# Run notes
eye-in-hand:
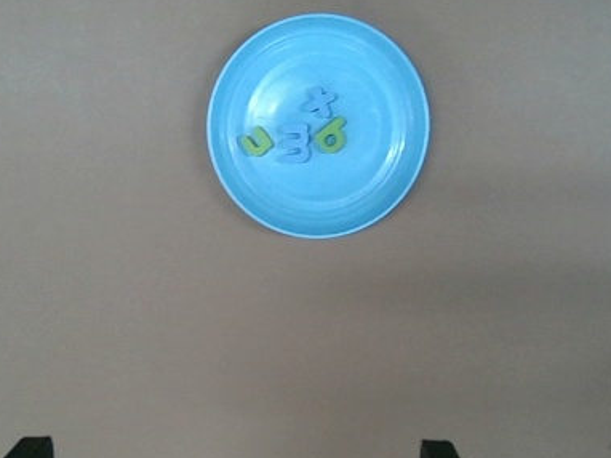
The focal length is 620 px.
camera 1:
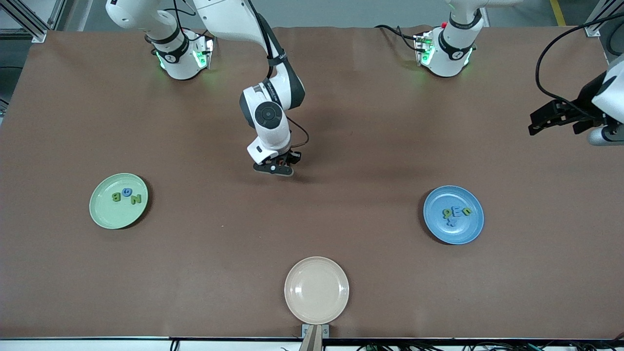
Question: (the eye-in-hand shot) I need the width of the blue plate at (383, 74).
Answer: 20.0 cm

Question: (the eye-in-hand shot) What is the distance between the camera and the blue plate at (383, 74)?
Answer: 56.1 cm

